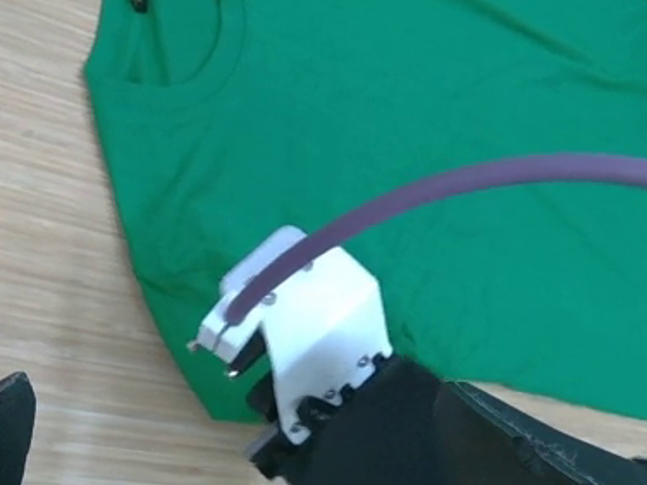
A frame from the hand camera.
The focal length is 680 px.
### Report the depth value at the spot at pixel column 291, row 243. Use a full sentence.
The depth of the spot at pixel column 291, row 243 is 260 millimeters.

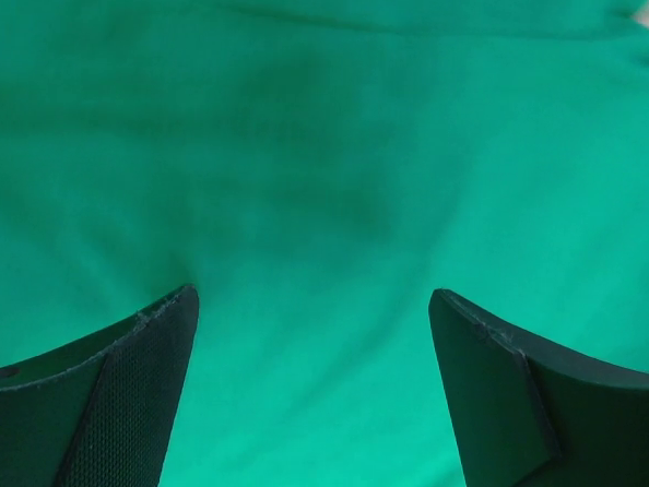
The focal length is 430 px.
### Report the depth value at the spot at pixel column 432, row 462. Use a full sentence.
The depth of the spot at pixel column 432, row 462 is 244 millimeters.

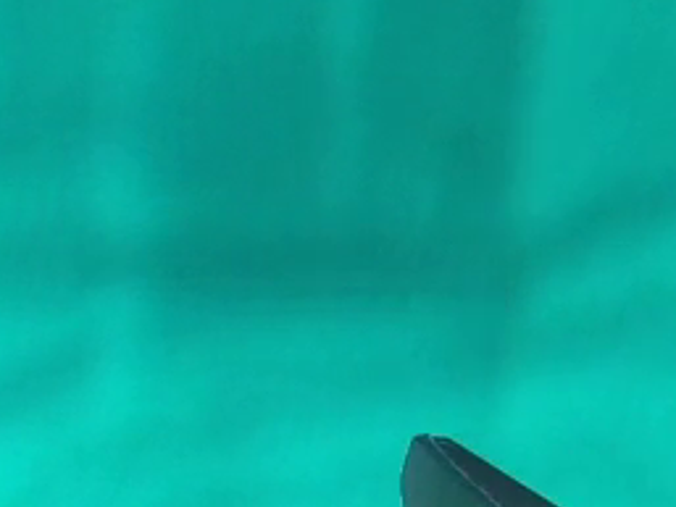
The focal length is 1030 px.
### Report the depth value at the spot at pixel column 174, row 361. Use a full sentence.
The depth of the spot at pixel column 174, row 361 is 181 millimeters.

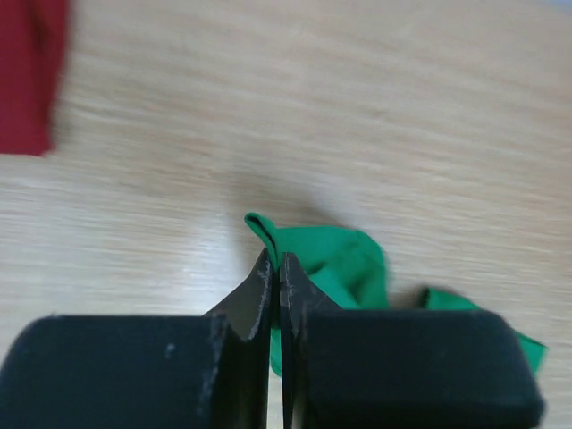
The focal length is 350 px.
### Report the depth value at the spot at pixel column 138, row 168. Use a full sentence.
The depth of the spot at pixel column 138, row 168 is 329 millimeters.

